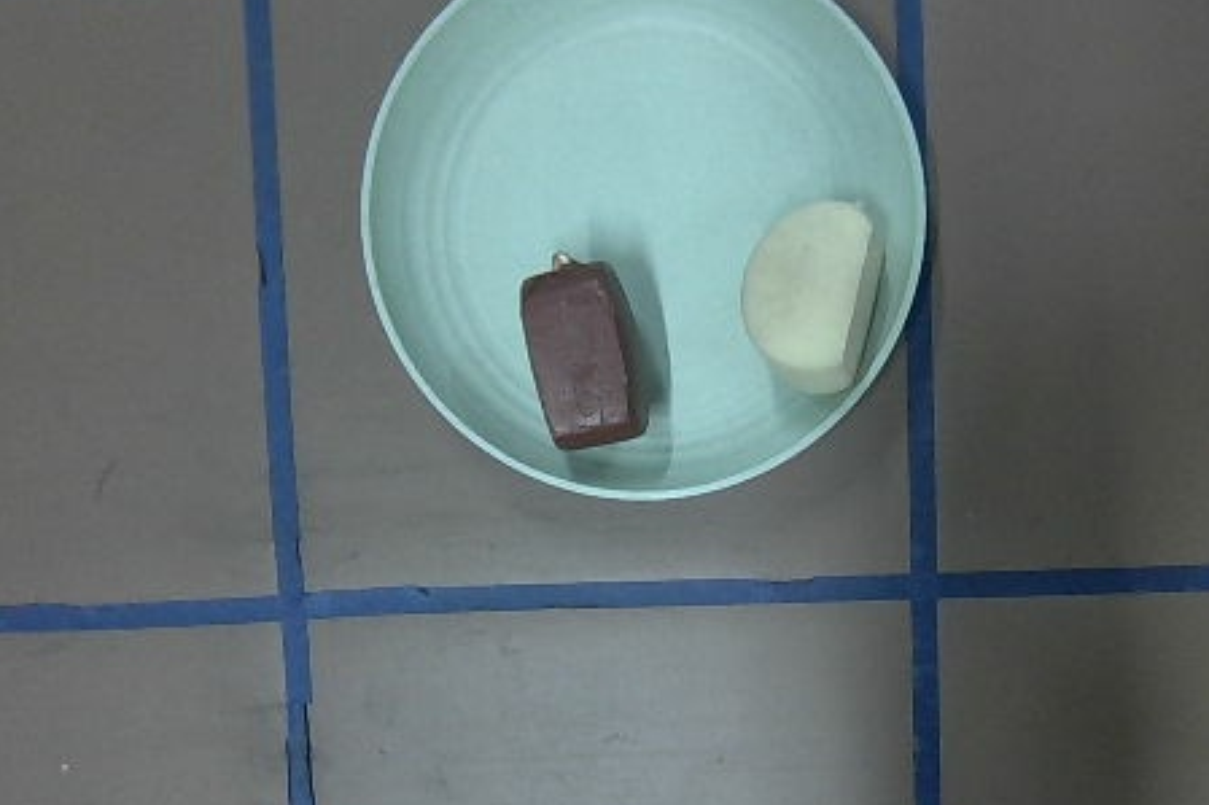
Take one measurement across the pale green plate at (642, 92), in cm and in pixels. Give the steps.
Real size ≈ 20.0 cm
Edge pixels: (391, 339), (894, 87)
Apparent size = √((894 - 391)² + (339 - 87)²) = 563 px
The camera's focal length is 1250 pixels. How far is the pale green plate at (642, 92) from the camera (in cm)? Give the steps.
Depth = focal length · real size / apparent size = 1250 · 20.0 / 563 = 44.4 cm
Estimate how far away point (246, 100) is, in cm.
46.7
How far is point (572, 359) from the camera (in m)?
0.426
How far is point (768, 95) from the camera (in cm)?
45.9
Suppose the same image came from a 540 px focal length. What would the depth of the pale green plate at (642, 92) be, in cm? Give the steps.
Depth = focal length · real size / apparent size = 540 · 20.0 / 563 = 19.2 cm
